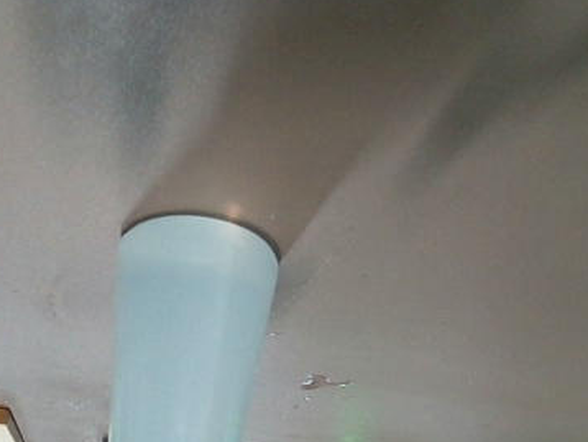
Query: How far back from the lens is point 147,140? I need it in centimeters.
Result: ~20.9 cm
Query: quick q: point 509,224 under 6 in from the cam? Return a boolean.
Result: false
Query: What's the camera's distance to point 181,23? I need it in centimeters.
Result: ~16.6 cm
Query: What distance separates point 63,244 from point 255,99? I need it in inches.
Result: ~5.3 in
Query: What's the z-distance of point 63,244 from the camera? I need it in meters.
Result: ~0.277 m
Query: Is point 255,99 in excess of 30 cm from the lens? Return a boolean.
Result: false
